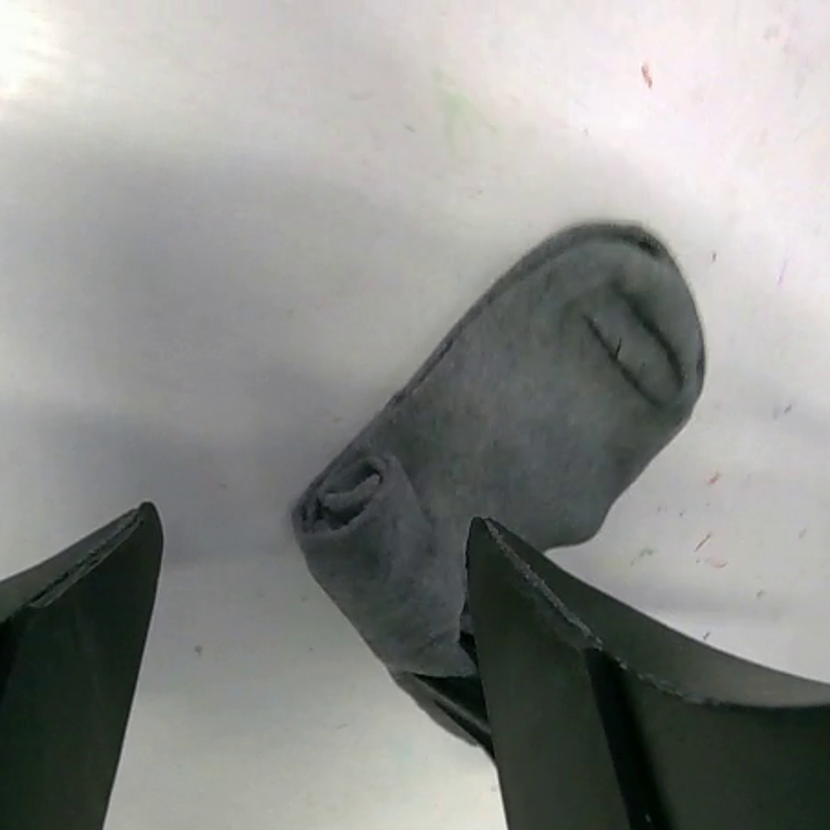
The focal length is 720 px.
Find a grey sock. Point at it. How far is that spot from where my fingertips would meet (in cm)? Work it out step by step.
Where the fingertips would meet: at (313, 529), depth ~ 14.9 cm
Grey sock: at (537, 413), depth ~ 22.5 cm
Forward = object depth - fingertip depth = 22.5 - 14.9 = 7.6 cm
Right of the fingertips ~ 6.7 cm
Down from the fingertips ~ -2.7 cm
Straight-line distance = sqrt(forward**2 + right**2 + down**2) = sqrt(7.6**2 + 6.7**2 + (-2.7)**2) = 10.5 cm
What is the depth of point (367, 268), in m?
0.188
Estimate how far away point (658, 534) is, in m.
0.271
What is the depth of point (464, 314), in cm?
20.4
